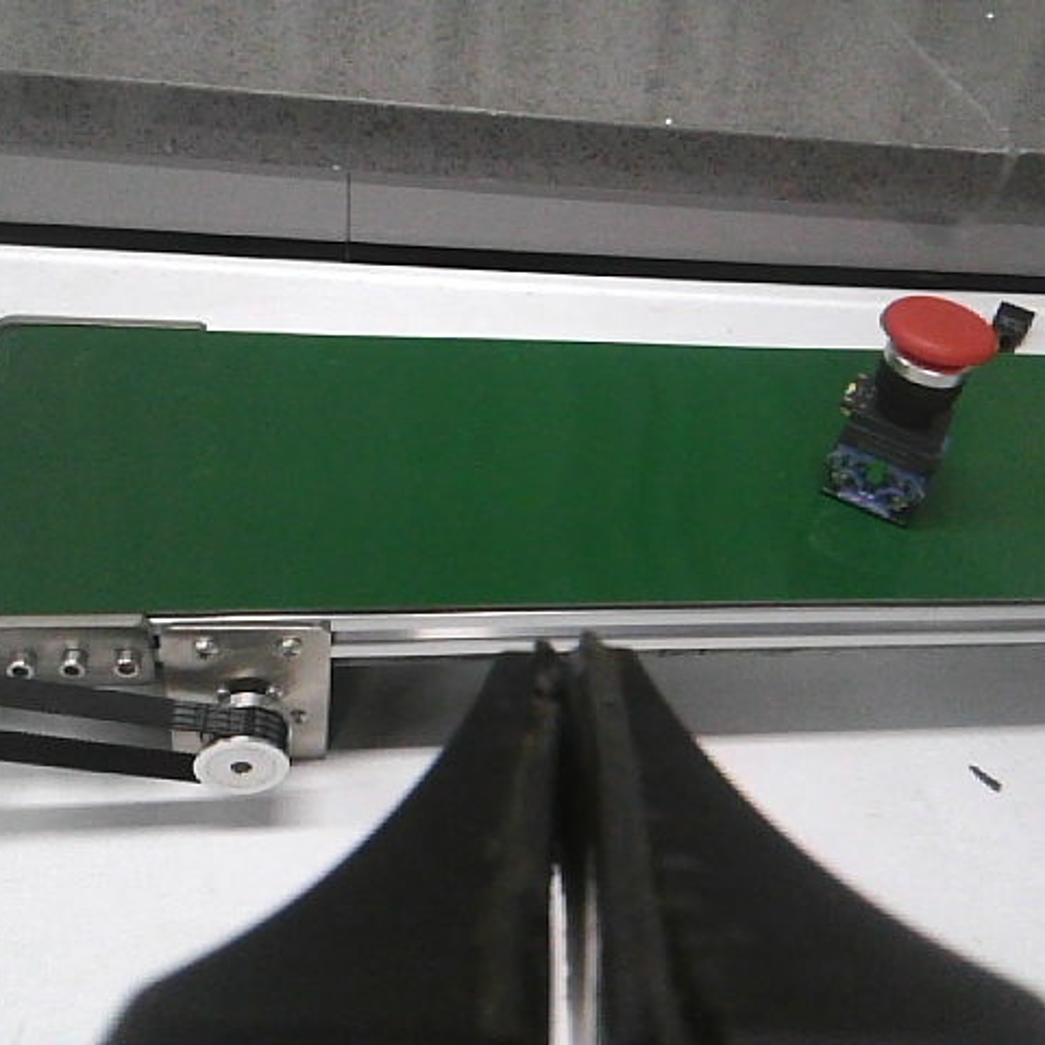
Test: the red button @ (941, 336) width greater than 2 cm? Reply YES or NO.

YES.

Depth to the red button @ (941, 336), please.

37.7 cm.

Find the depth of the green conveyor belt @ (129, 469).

36.6 cm.

